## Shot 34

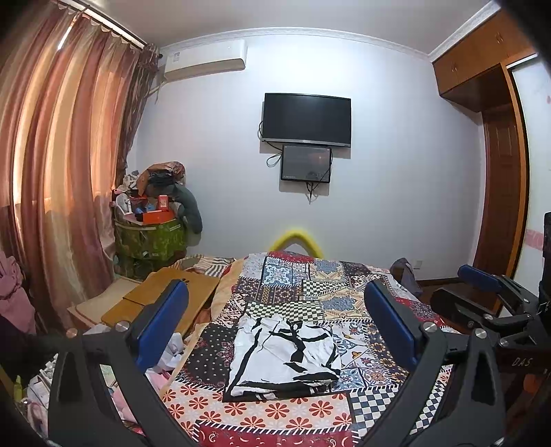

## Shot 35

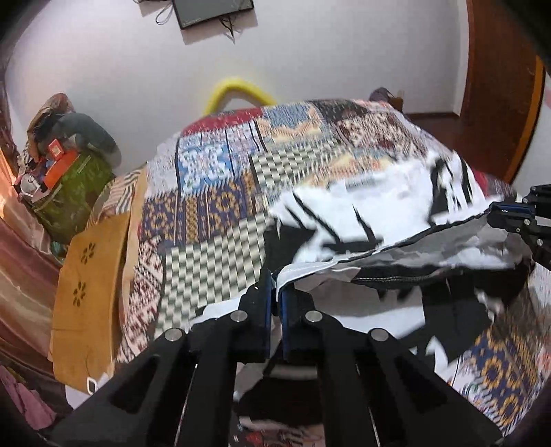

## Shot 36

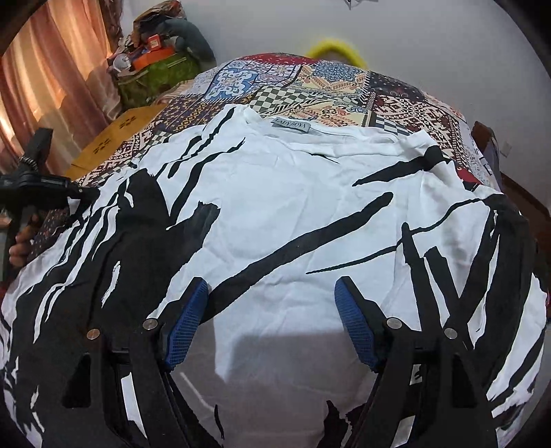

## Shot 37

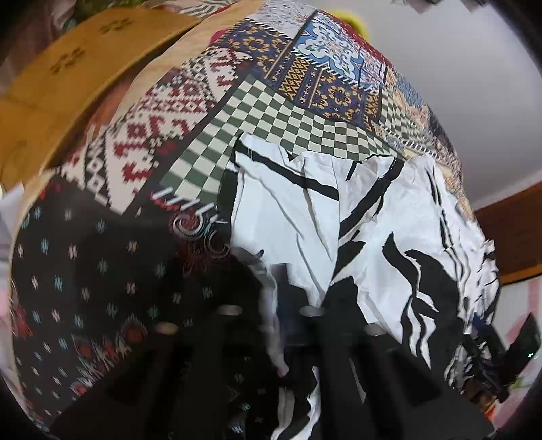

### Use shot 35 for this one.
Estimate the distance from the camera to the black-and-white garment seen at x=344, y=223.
~9.5 inches.

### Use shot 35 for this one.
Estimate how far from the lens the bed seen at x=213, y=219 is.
~15.5 inches.

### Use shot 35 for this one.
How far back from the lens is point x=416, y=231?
~8.3 inches.

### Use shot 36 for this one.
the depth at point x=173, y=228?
~5.6 inches.

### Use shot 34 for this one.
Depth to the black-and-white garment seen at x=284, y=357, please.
~15.3 inches.

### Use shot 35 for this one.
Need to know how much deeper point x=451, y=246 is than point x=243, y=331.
~2.6 inches.

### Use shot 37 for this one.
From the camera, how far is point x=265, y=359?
~4.0 inches.

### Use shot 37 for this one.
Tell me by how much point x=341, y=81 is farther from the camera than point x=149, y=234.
~7.0 inches.

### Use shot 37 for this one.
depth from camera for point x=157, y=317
~3.4 inches.

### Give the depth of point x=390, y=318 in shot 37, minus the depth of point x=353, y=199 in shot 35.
-5.9 inches.

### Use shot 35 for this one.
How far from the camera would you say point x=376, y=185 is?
~10.9 inches.

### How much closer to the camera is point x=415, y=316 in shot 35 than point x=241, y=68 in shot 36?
11.8 inches.

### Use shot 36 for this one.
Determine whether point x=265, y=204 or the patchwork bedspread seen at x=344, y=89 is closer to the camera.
Point x=265, y=204.

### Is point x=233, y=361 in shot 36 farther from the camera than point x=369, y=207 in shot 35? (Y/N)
N.

